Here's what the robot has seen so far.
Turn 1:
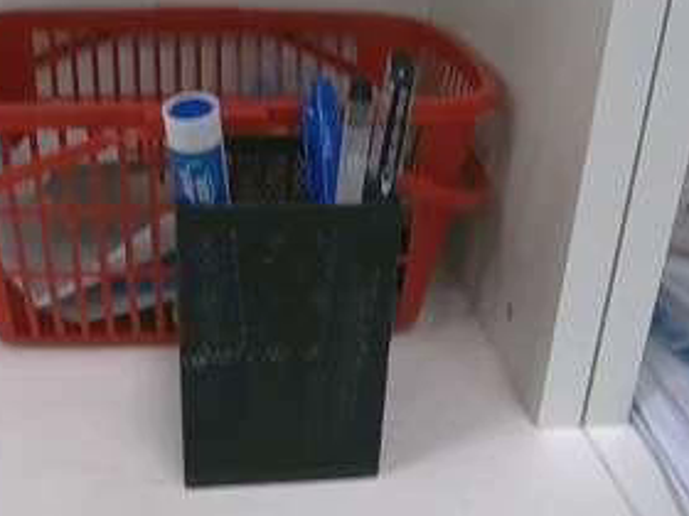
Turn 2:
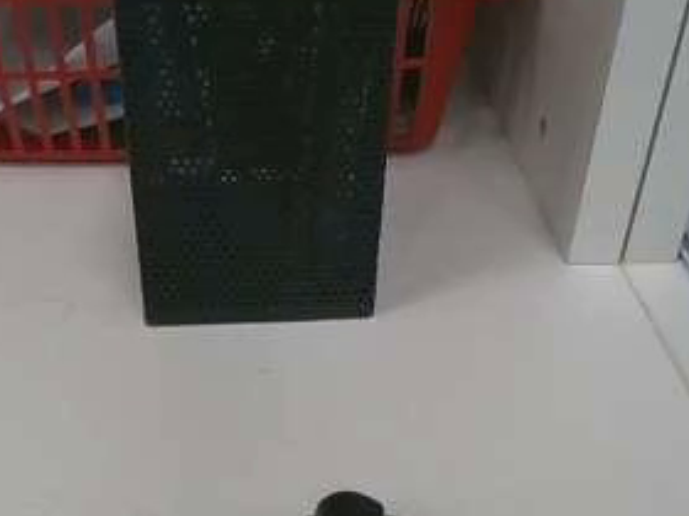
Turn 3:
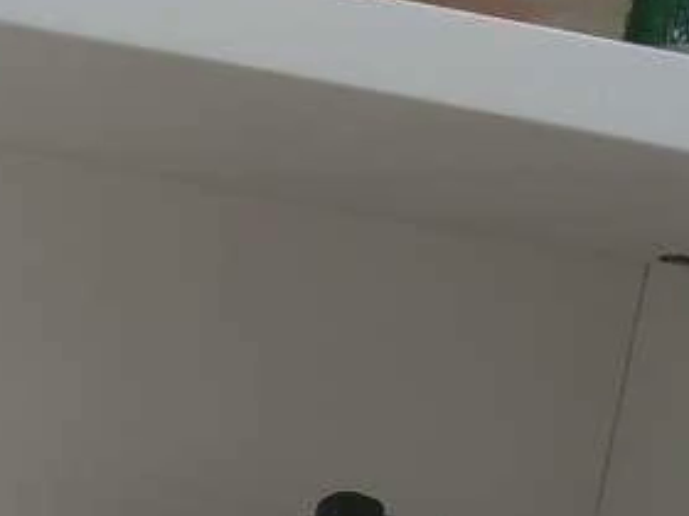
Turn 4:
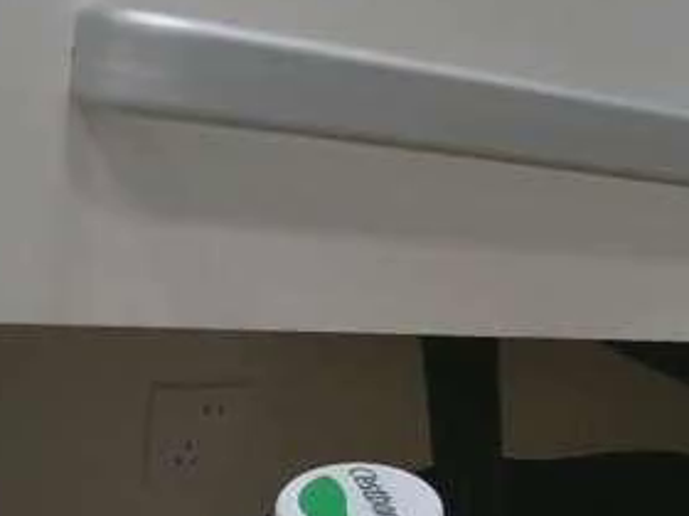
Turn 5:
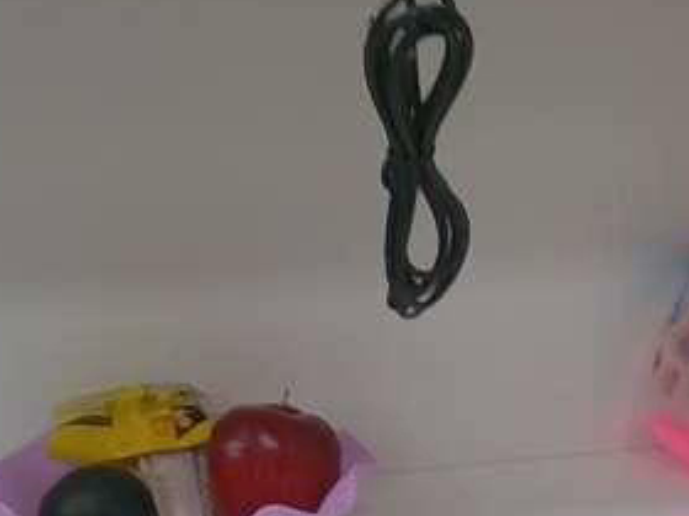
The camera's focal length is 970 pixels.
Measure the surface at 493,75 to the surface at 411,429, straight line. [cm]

That's roughly 24.8 centimeters.

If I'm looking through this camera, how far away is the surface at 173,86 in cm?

Looks like 61.7 centimeters.

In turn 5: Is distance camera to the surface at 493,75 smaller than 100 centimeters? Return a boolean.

True

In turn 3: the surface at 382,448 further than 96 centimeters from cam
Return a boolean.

False

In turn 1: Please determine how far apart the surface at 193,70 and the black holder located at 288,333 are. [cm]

It's about 25.1 centimeters.

